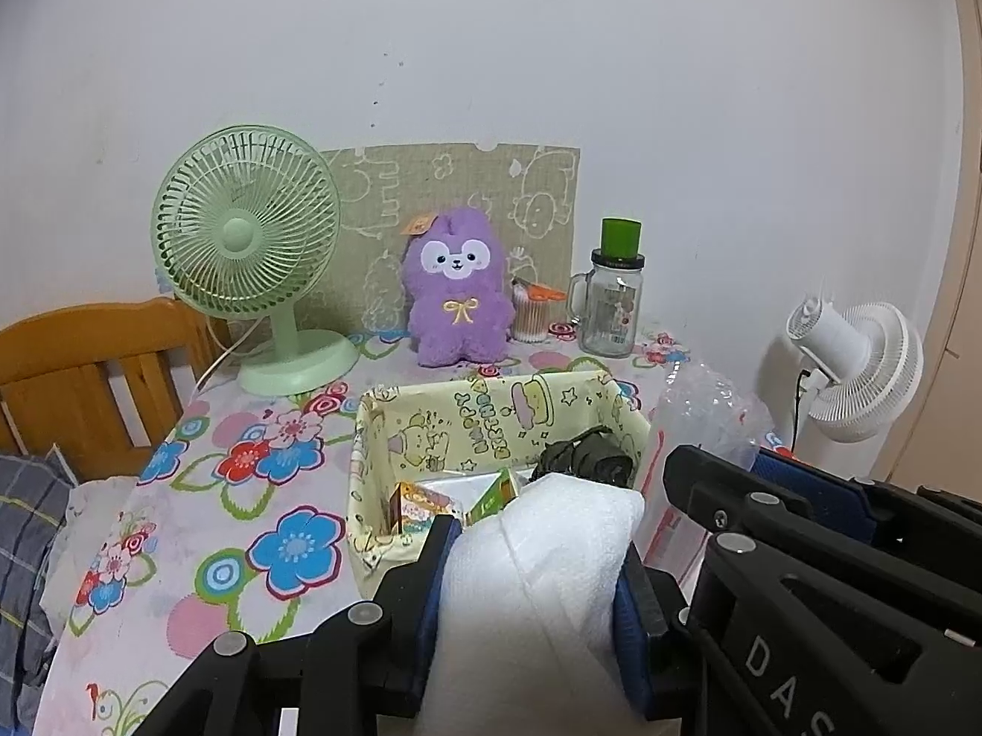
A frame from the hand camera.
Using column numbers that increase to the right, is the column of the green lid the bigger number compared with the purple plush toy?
yes
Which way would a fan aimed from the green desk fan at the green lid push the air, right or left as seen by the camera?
right
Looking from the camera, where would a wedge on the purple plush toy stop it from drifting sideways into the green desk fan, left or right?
left
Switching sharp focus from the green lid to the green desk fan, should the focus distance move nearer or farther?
nearer
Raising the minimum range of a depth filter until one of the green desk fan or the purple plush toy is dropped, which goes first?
the green desk fan
